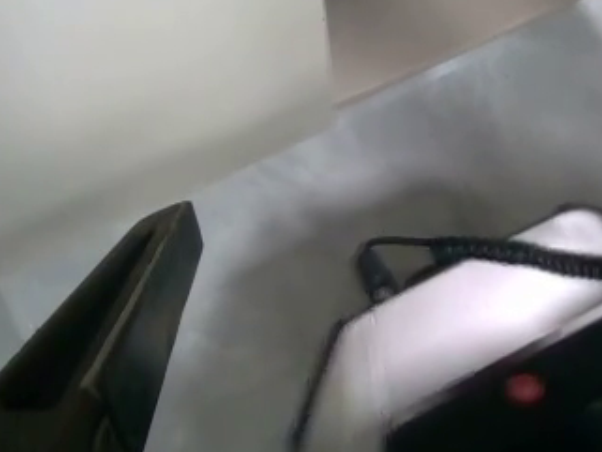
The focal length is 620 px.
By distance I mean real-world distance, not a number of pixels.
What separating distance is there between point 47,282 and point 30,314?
1.67 inches

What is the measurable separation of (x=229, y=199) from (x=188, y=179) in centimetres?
14.1

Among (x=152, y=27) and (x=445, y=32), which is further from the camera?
(x=445, y=32)

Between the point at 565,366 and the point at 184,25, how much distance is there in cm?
39.5

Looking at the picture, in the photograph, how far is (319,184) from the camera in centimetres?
75.2

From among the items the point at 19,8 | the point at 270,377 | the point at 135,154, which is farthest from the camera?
the point at 270,377

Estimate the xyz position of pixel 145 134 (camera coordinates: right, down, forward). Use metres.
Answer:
(-0.107, -0.064, 0.449)

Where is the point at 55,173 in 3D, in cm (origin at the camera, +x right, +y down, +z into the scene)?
(-16.8, -3.6, 44.9)

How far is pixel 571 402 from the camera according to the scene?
0.488 meters

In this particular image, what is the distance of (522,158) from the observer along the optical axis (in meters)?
0.743

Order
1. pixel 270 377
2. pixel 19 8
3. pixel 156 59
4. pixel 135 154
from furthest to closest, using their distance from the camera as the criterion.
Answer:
1. pixel 270 377
2. pixel 135 154
3. pixel 156 59
4. pixel 19 8

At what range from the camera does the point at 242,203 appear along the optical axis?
75.1 centimetres

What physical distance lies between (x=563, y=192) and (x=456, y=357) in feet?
1.133

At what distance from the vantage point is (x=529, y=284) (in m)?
0.494

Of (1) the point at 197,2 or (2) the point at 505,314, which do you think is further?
(2) the point at 505,314

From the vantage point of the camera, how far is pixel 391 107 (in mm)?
760

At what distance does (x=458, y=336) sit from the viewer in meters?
0.500

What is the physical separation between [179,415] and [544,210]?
0.509 m

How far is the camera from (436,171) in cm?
74.8

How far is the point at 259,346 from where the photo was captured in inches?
29.15

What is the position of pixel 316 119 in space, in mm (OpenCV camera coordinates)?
(16, -101, 589)

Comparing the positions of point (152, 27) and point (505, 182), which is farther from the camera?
point (505, 182)

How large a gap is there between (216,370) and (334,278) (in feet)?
0.583
